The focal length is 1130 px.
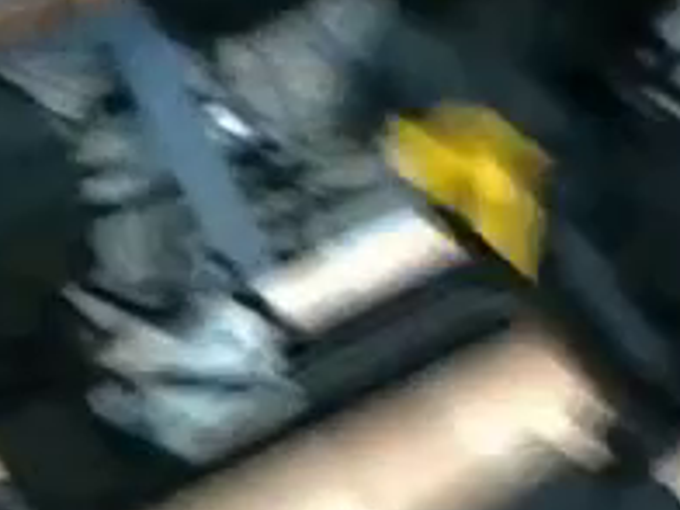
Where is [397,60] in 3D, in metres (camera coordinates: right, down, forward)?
(0.014, -0.043, 0.261)

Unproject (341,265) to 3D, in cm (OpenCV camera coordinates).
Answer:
(0.3, 0.5, 57.1)

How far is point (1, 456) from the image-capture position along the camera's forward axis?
0.444m

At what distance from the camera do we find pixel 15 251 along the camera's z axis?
1.369 ft

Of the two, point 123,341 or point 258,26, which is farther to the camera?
point 123,341

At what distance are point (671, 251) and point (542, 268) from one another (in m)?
0.029

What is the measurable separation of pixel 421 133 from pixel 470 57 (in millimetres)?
21

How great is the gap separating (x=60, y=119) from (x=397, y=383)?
15.7cm

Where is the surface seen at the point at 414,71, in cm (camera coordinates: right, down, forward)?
(1.7, -4.1, 25.8)

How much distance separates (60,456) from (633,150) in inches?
11.17

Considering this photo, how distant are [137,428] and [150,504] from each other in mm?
30

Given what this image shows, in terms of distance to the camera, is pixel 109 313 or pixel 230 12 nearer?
pixel 230 12

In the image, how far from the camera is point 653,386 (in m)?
0.226

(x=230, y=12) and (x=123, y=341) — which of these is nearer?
(x=230, y=12)

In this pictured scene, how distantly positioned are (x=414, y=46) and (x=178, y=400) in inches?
9.94

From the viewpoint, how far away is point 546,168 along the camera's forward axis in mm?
241

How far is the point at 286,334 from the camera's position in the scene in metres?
0.499

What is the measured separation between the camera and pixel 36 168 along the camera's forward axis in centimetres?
42.1

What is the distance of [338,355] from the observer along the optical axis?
47.3 cm

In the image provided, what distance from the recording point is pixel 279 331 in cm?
50.3

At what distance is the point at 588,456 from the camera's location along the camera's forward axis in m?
0.208
